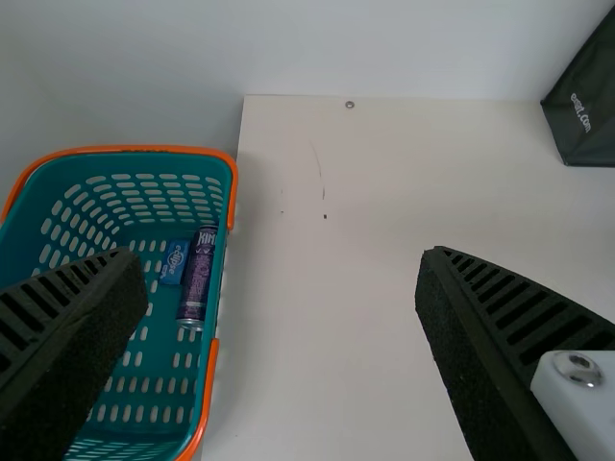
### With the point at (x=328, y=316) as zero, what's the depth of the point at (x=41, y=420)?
Roughly -37.3 centimetres.

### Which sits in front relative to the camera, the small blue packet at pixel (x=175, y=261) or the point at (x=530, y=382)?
The point at (x=530, y=382) is closest.

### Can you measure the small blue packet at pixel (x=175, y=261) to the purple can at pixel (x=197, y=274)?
Just about 6.6 centimetres.

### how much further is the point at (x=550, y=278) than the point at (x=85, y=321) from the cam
About 38.1 centimetres further away.

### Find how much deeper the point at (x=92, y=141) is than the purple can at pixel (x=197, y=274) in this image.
Estimated 14.4 centimetres.

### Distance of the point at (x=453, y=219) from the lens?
The point at (x=453, y=219) sits about 50.2 centimetres away.

